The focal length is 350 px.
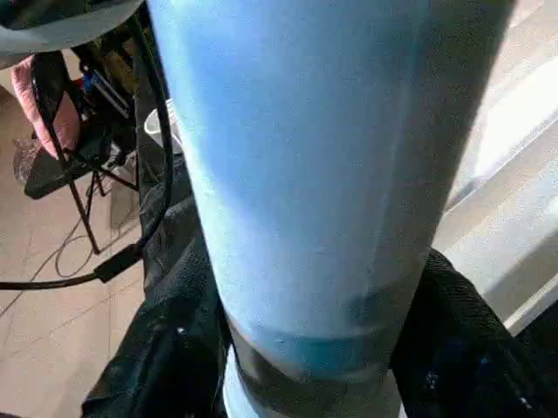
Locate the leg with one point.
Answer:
[315,173]

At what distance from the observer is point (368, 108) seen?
40 millimetres

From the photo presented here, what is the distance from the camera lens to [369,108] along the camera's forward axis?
1.56 inches
